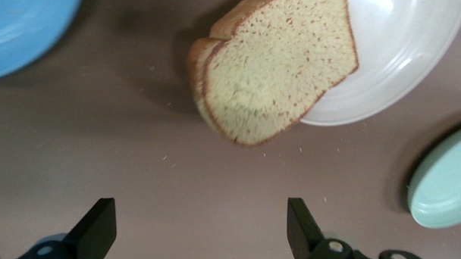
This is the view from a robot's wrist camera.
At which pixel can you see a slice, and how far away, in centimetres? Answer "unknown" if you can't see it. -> x=279, y=76, 21.9 centimetres
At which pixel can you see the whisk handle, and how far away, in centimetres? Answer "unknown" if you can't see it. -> unknown
